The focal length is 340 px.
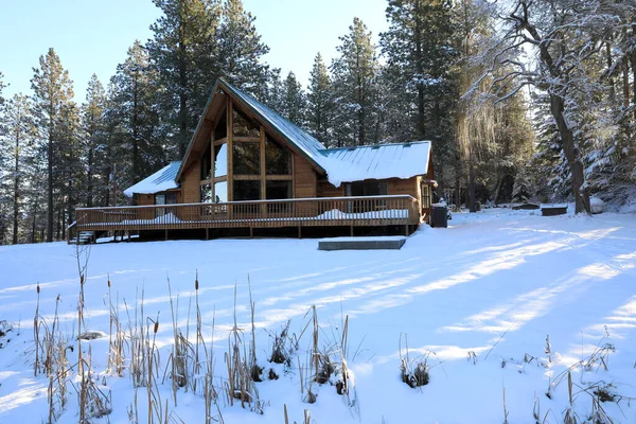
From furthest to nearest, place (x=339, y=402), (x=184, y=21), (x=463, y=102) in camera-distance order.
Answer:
(x=184, y=21) > (x=463, y=102) > (x=339, y=402)

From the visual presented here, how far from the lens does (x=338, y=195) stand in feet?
55.0

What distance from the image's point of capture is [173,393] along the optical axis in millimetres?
2547

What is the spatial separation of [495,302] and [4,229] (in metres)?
50.1

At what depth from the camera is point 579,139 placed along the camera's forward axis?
18.2 metres

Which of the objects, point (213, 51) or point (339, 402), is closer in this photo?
point (339, 402)

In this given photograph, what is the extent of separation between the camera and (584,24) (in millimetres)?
12883

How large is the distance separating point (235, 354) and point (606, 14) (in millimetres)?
17623

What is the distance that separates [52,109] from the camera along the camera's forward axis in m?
29.3

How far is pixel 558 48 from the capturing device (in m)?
15.4

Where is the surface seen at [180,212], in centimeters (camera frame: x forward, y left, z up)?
(1636, 658, -3)

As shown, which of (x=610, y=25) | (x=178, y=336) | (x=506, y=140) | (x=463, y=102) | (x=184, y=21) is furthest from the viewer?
(x=506, y=140)

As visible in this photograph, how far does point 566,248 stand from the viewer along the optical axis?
8.38 meters

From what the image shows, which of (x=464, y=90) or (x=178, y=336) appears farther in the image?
(x=464, y=90)

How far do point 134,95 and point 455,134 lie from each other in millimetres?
25937

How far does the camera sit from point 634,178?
1387 cm

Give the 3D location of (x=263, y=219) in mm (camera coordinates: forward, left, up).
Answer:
(14922, 2386, -347)

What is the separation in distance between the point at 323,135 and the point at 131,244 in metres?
21.8

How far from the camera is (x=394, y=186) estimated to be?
52.9ft

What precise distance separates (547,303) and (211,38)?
27.2 m

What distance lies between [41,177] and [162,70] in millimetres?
20884

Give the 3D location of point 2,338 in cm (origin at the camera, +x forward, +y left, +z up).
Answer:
(376, 347, -139)

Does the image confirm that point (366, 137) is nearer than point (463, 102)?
No
